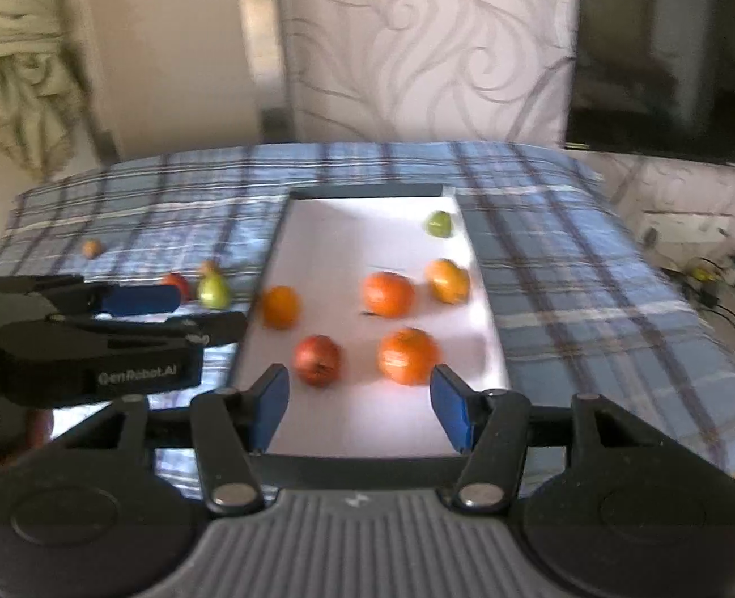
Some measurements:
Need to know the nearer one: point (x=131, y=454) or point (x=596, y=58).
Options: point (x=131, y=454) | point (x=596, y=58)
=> point (x=131, y=454)
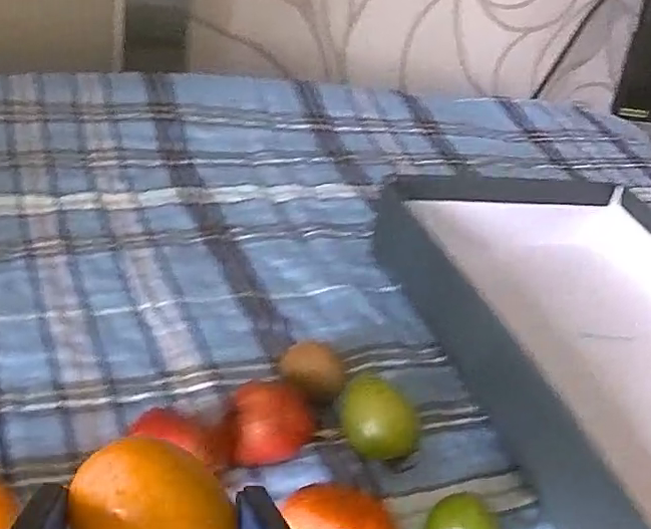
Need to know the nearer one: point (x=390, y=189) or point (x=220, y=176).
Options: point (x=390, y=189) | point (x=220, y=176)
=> point (x=390, y=189)
